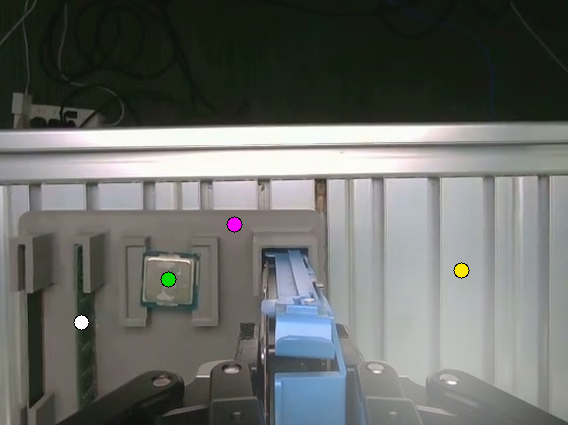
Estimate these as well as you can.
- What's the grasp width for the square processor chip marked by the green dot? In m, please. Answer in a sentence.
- The square processor chip marked by the green dot measures 0.037 meters across.
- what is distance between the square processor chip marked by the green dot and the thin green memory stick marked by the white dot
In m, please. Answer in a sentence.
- The Euclidean distance from the square processor chip marked by the green dot to the thin green memory stick marked by the white dot measures 0.060 meters.
